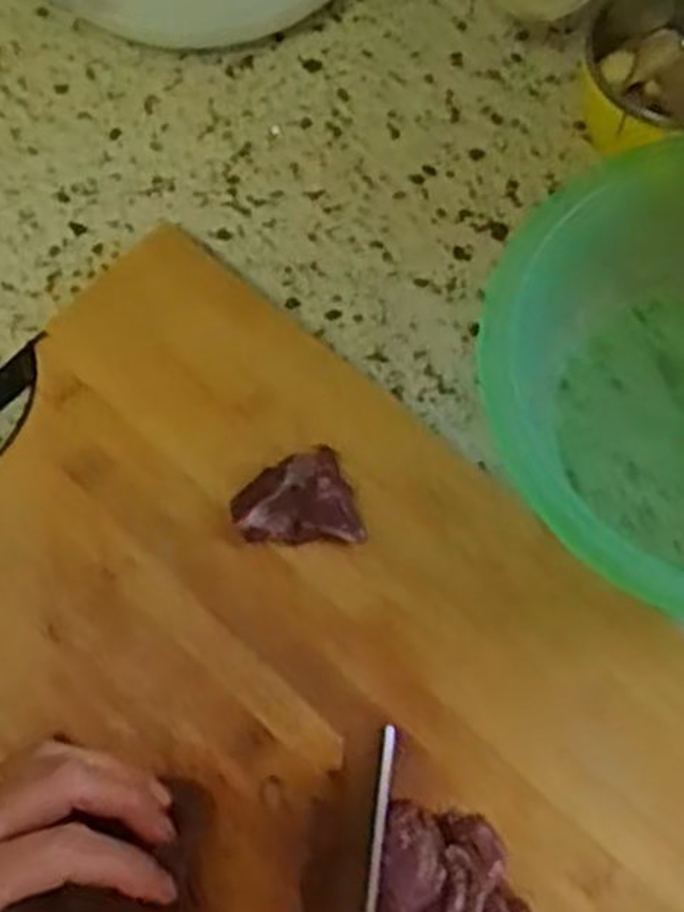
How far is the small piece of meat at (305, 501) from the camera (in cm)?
47.0
